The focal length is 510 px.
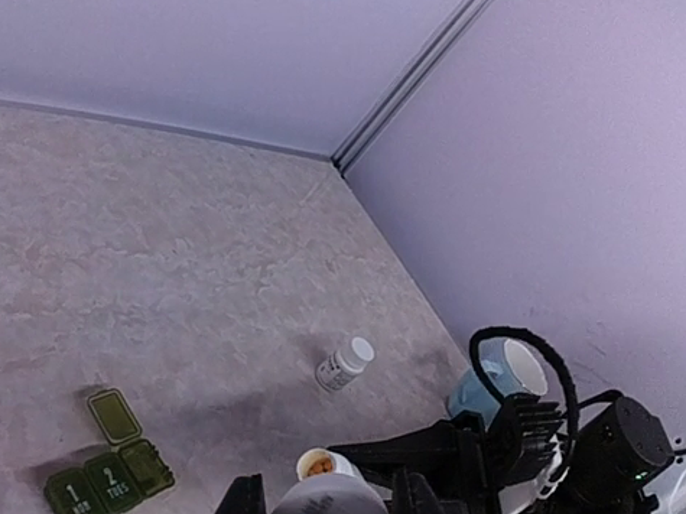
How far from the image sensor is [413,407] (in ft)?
1.92

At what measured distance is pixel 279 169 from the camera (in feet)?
2.53

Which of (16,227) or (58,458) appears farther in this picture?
(16,227)

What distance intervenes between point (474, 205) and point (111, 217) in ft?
1.87

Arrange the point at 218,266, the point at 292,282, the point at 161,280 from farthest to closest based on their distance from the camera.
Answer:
the point at 292,282 > the point at 218,266 > the point at 161,280

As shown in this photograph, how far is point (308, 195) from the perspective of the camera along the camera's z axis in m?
0.78

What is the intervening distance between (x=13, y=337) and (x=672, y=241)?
2.543 ft

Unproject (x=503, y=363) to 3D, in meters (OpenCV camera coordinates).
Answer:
(0.185, 0.122, 0.562)

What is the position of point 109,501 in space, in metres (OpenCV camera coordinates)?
(-0.148, 0.158, 0.278)

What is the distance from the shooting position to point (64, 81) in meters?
0.54

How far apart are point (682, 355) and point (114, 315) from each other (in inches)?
28.01

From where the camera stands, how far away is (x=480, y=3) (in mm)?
788

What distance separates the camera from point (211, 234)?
56.6 cm

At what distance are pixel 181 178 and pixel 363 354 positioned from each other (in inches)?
12.15

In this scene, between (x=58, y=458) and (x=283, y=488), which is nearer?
(x=58, y=458)

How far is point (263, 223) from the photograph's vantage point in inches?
25.62

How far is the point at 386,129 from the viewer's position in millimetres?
936

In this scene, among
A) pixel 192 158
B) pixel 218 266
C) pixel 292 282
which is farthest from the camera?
pixel 192 158

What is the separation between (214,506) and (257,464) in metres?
0.06

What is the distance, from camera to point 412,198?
35.46 inches

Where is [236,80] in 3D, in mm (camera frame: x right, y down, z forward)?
(-152, -254, 691)

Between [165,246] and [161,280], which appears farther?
[165,246]

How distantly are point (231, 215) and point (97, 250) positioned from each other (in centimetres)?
20.2
